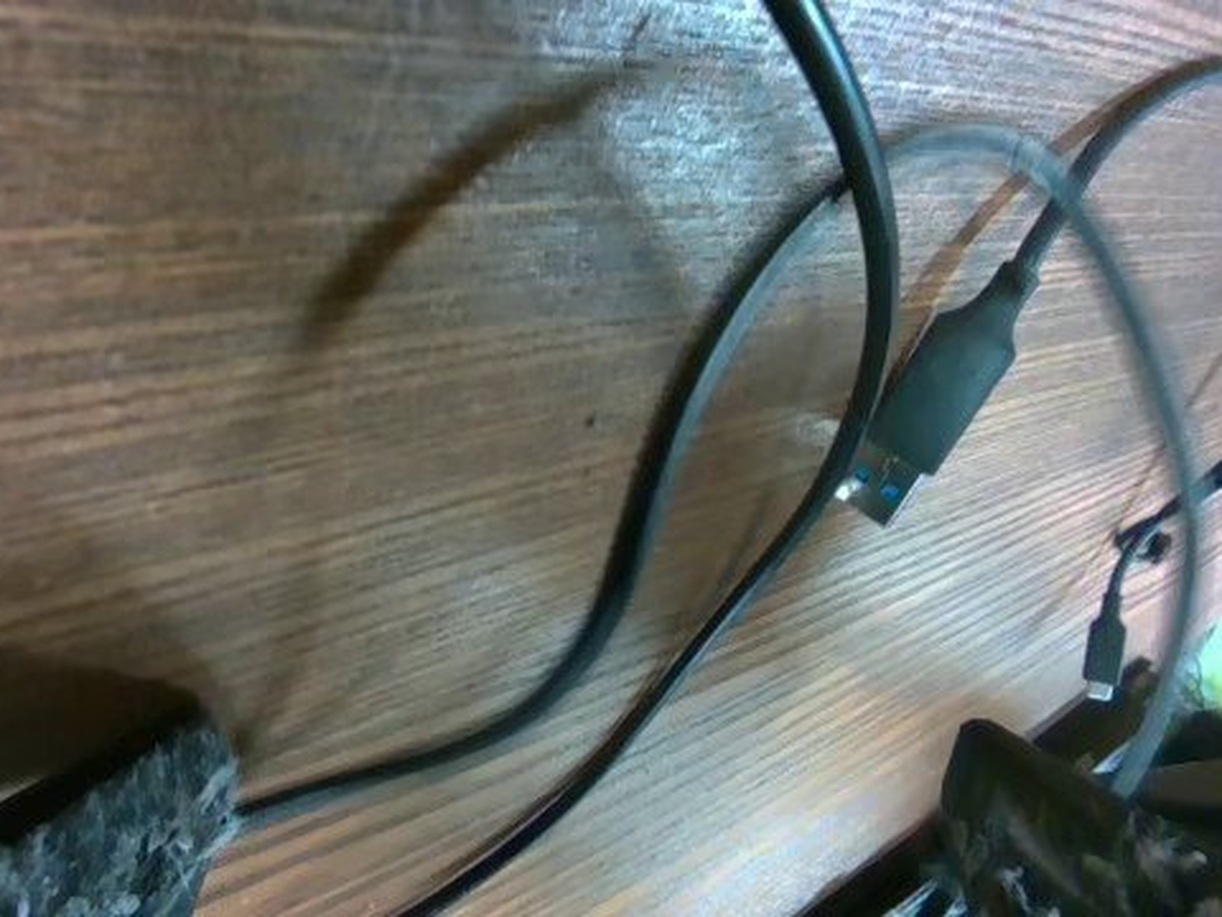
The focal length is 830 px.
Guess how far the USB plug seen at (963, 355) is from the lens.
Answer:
0.138 meters.
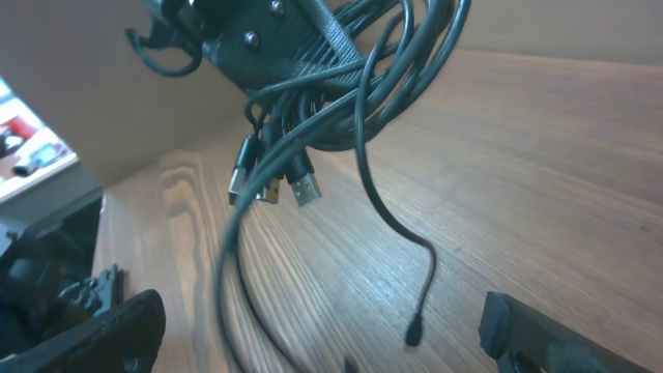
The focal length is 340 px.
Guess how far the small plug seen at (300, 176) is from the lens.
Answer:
0.153 meters.
